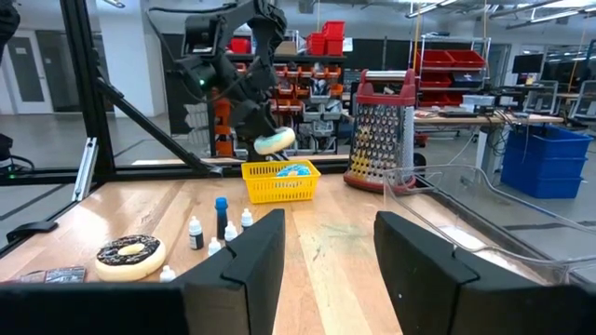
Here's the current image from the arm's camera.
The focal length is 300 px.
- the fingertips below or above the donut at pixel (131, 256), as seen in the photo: Above
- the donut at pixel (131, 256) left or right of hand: Left
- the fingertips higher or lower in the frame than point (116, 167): Lower
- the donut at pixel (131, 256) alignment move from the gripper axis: 9 in left, 7 in down
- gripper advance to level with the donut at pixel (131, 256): 8 in
